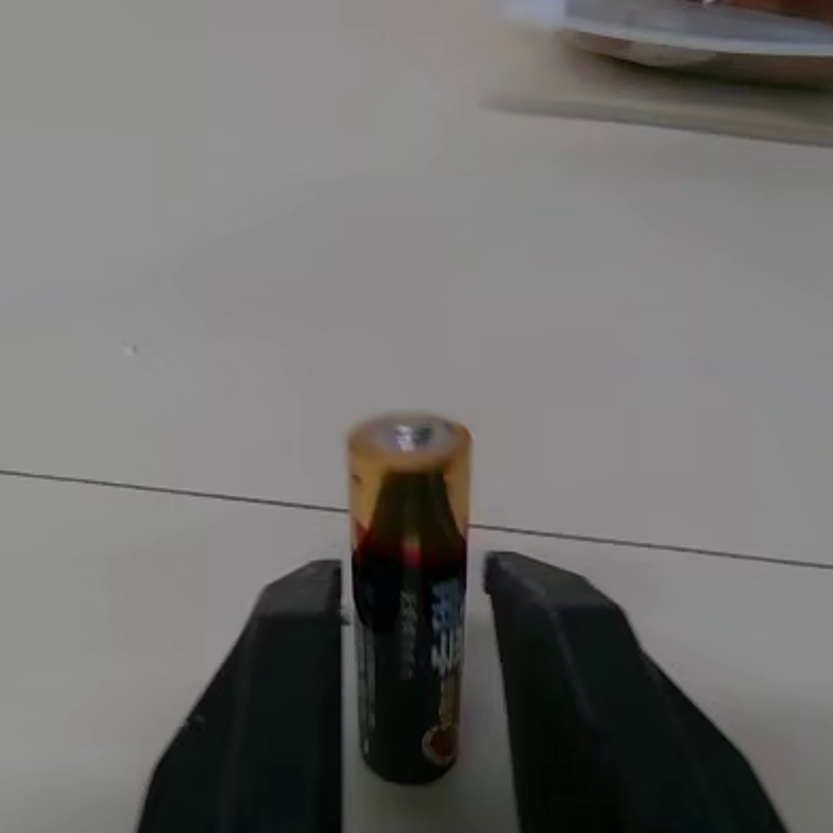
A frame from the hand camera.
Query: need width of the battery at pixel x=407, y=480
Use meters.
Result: 0.012 meters
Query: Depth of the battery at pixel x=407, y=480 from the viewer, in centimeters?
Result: 8.4 centimeters
